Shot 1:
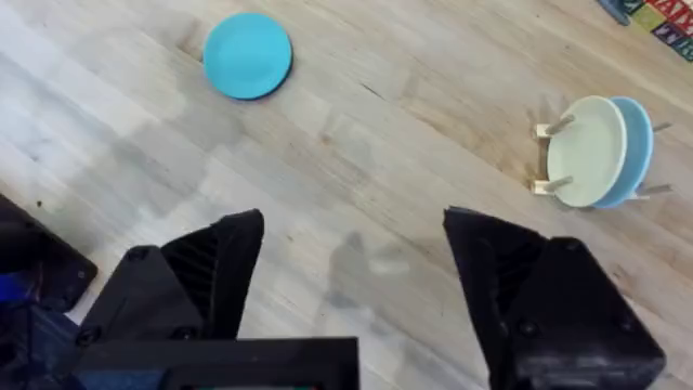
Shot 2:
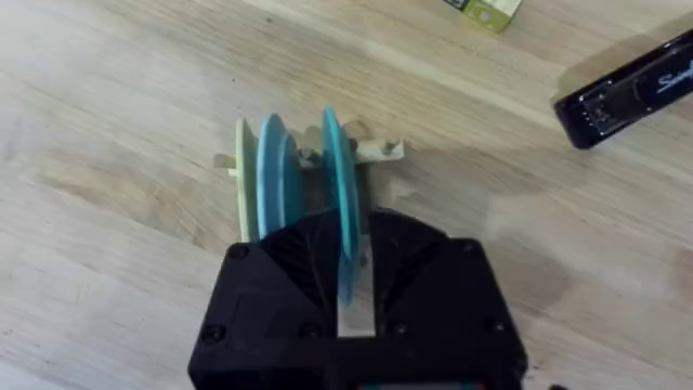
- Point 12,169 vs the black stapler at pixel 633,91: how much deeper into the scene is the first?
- about 5.7 cm
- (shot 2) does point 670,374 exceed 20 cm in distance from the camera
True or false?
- true
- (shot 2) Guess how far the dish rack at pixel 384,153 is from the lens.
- about 28.2 cm
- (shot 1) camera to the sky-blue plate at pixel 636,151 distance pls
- about 36.7 cm
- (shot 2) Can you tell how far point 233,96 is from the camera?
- about 29.6 cm
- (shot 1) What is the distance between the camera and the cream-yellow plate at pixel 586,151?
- about 40.4 cm
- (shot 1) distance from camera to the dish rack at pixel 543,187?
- about 46.0 cm
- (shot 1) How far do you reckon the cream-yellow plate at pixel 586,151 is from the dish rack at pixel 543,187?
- about 6.9 cm
